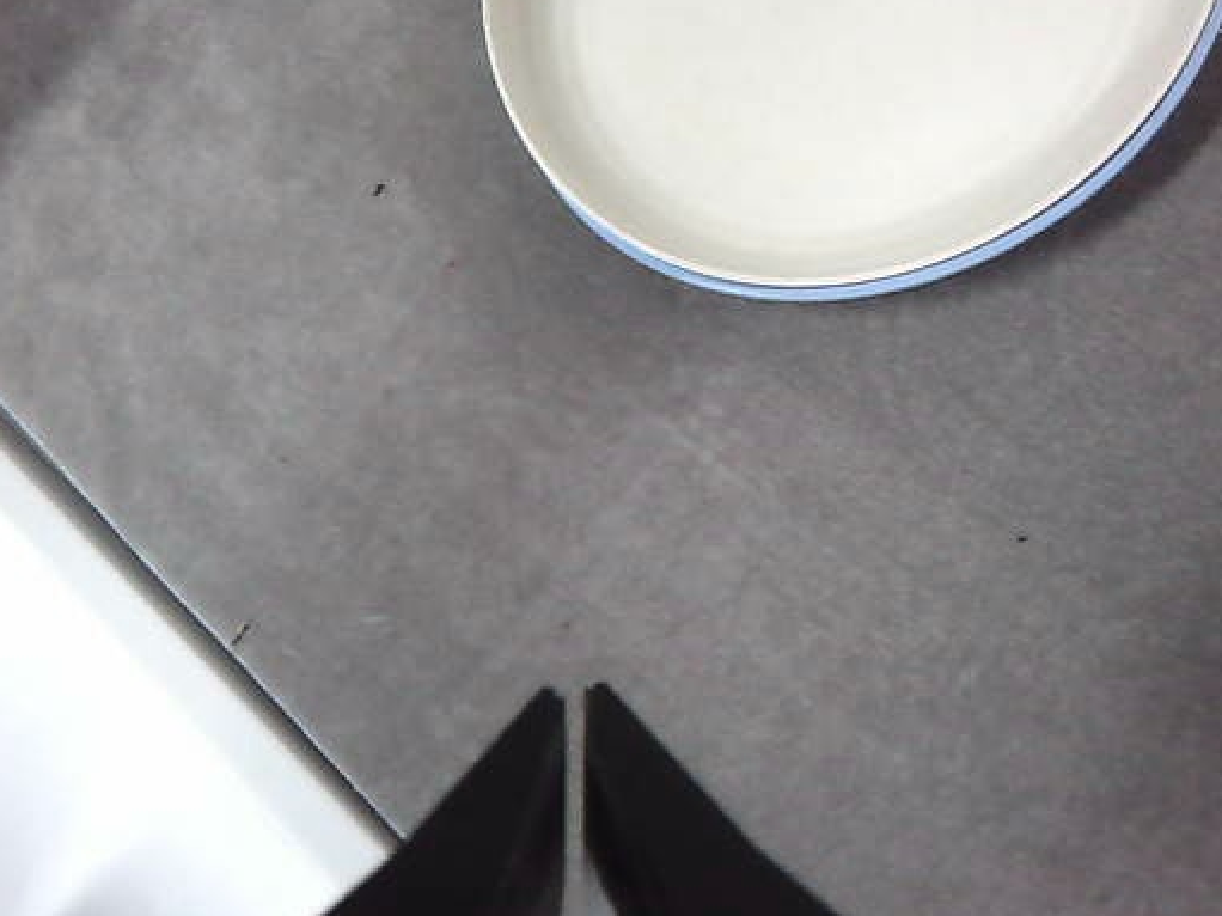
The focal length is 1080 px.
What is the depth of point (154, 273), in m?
0.40
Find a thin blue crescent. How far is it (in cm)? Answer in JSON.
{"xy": [909, 281], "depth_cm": 29.0}
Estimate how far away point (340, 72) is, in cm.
39.0
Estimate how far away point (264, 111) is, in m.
0.40
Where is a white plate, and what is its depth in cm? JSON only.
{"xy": [859, 72], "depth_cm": 31.3}
